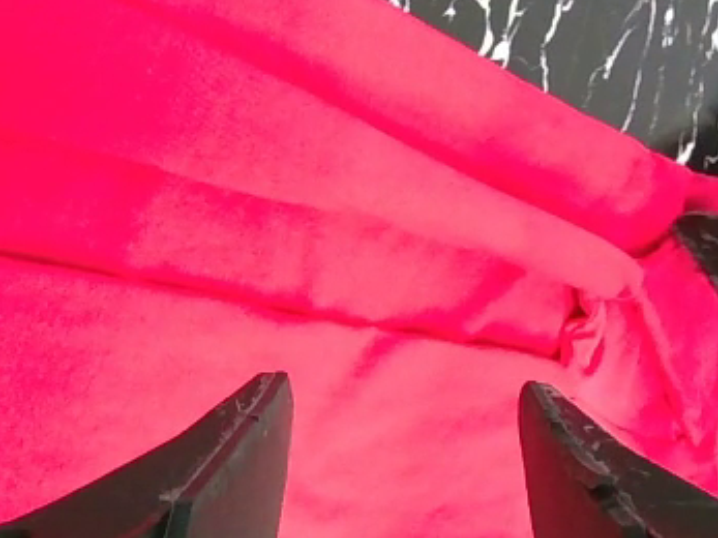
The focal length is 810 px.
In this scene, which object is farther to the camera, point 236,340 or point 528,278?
point 528,278

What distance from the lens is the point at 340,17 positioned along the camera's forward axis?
9.97 inches

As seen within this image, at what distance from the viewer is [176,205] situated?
0.769 ft

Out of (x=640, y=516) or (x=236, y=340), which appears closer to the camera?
(x=640, y=516)

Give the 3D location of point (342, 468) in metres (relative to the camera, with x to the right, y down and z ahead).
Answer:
(-0.006, 0.076, 0.307)

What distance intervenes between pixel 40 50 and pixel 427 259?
161 millimetres

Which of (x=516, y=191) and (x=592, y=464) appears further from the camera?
(x=516, y=191)

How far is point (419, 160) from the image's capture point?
0.901 feet

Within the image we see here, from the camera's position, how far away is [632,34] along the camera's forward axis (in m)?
0.375

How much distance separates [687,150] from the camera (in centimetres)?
44.1

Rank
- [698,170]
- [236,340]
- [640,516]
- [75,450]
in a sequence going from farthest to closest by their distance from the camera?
[698,170] → [236,340] → [75,450] → [640,516]

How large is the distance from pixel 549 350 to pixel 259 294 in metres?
0.172

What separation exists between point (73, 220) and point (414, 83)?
12.5 cm

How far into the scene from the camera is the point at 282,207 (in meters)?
0.258

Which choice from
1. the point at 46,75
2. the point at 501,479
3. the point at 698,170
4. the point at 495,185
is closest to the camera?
the point at 46,75

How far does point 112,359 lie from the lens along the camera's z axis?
9.15 inches

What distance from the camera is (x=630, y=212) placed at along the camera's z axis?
15.08 inches

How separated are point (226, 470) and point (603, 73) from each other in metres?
0.320

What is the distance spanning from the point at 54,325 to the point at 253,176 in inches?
2.67

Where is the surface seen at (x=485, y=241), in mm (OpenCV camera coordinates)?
(49, -11, 310)

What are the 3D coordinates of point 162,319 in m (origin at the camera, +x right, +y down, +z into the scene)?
(-0.057, 0.015, 0.239)

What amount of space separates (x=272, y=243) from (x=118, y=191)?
0.176ft

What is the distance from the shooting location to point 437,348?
1.051 ft
